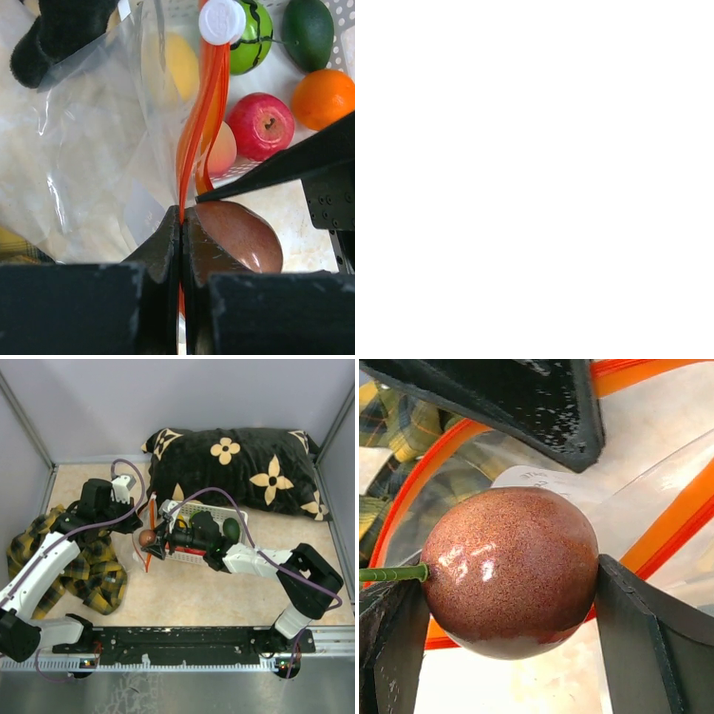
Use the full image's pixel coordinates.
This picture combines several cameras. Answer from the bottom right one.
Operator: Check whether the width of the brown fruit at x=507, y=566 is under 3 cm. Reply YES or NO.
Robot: NO
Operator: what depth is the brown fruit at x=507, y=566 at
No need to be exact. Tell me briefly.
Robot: Measured from the camera, the brown fruit at x=507, y=566 is 11 cm away.
